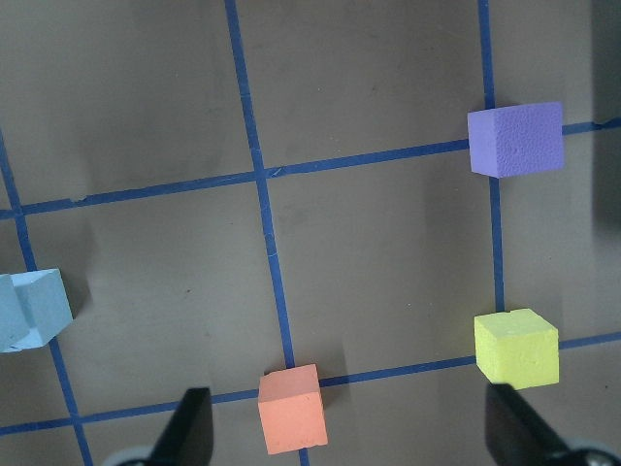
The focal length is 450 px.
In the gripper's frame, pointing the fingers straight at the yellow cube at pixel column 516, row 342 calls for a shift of 7.3 inches to the right and 3.1 inches down.
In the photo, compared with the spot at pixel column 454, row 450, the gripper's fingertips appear higher.
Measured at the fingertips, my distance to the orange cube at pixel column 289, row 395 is 11.8 inches.
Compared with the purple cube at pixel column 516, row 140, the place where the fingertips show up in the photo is lower.
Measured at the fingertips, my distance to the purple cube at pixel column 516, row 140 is 12.5 inches.
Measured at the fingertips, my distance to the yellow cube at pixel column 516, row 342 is 13.3 inches.
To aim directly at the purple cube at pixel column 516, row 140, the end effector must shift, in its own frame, up.
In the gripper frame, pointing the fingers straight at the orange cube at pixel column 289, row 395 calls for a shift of 1.4 inches to the left and 5.2 inches down.
